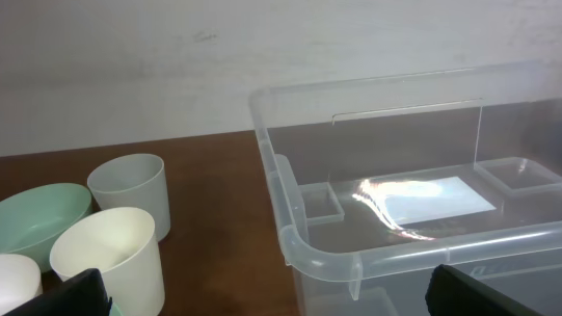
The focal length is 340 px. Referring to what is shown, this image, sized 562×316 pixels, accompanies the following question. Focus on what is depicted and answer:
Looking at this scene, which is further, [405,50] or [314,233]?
[405,50]

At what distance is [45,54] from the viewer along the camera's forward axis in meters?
0.521

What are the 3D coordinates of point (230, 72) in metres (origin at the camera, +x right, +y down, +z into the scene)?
(-0.086, -0.144, 0.570)

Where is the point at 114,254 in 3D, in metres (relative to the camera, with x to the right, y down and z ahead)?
(-0.147, 0.085, 0.292)

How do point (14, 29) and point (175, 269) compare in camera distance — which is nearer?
point (175, 269)

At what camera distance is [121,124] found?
58.8 centimetres

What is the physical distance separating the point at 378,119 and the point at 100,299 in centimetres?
37.3

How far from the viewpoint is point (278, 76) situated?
0.584m

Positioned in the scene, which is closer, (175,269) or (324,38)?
(175,269)

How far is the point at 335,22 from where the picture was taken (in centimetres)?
55.6

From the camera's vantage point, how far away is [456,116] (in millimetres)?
427

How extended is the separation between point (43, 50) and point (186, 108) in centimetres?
23.4

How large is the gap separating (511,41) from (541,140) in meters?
0.274

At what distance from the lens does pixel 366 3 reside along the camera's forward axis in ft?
1.803

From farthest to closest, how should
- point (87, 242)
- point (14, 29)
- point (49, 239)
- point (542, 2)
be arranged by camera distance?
point (542, 2) > point (14, 29) > point (49, 239) > point (87, 242)

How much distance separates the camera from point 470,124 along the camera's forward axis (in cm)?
43.4

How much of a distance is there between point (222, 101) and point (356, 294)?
1.550 feet

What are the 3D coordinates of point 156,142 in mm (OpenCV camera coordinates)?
(-225, -27, 603)

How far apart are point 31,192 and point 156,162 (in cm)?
17.8

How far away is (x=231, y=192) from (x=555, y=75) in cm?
41.5

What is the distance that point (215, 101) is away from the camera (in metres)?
0.591

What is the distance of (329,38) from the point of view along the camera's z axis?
1.861 feet

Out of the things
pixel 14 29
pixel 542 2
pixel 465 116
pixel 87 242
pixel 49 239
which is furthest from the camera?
pixel 542 2
